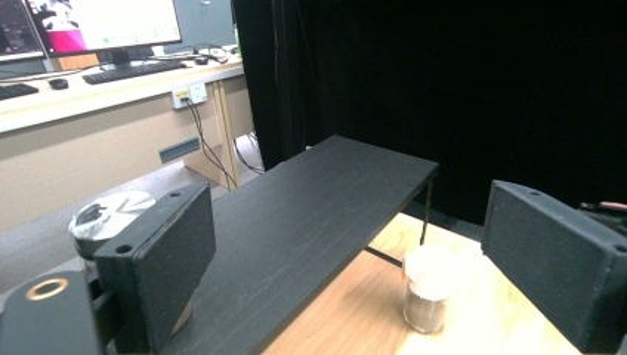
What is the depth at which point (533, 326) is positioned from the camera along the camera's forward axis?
20.74 inches

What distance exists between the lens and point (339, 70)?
1.285m

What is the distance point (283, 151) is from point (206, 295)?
1.458 m

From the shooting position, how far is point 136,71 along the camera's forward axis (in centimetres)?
163.1

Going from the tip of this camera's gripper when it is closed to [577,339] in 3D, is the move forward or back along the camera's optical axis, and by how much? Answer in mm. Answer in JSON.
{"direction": "back", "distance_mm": 42}

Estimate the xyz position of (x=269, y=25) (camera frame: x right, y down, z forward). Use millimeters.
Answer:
(-193, -672, 1416)

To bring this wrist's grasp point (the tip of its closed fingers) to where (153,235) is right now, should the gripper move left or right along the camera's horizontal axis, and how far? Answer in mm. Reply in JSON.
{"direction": "left", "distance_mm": 45}

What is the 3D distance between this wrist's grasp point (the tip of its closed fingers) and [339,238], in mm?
246

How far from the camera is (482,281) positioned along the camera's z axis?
0.615m

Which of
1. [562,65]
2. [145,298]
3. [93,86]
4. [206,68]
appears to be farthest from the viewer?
[206,68]

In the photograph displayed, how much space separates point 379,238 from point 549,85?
1.982 ft

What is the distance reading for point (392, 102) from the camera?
115.5cm

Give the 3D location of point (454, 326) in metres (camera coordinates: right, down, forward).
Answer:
(0.236, 0.248, 0.535)

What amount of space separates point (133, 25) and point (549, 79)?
72.42 inches

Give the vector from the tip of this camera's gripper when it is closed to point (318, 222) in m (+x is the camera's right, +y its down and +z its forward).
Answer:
(-0.004, 0.045, 0.265)

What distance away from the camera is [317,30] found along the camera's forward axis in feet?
4.251

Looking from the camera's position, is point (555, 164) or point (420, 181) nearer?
point (420, 181)

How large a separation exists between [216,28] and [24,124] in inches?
118.29

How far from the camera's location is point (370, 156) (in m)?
0.535

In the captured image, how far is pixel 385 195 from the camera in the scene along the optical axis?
1.404 feet

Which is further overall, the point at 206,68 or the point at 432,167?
the point at 206,68

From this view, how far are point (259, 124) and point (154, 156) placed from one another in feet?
1.890

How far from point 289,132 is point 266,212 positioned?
4.134ft

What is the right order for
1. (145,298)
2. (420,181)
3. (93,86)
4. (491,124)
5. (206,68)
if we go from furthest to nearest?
(206,68) → (93,86) → (491,124) → (420,181) → (145,298)

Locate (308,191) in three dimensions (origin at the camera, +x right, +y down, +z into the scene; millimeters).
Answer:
(-7, 19, 439)

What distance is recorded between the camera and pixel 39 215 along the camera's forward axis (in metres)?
1.350
